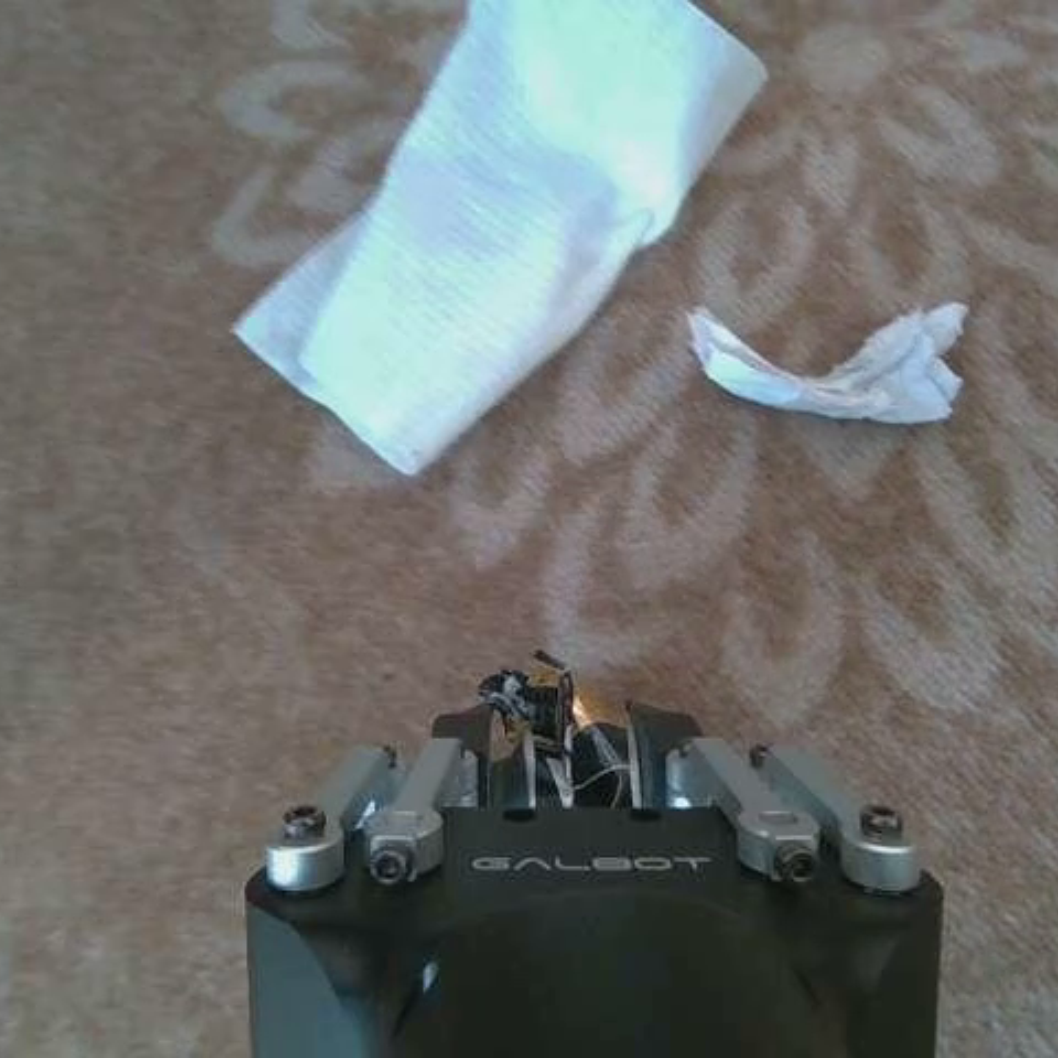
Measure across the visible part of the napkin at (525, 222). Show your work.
True span ≈ 8.3 cm
Edges: (403, 134), (612, 285)
Span in the image = √((612 - 403)² + (285 - 134)²) = 258 px
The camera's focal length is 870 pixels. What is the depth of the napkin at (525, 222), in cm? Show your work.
Distance from the camera = focal length · true span / span in the image = 870 · 8.3 / 258 = 28.0 cm
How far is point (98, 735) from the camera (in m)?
0.26
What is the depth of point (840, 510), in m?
0.25
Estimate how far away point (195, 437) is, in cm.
28.5
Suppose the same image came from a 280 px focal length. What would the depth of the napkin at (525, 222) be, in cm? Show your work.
Distance from the camera = focal length · true span / span in the image = 280 · 8.3 / 258 = 9.0 cm
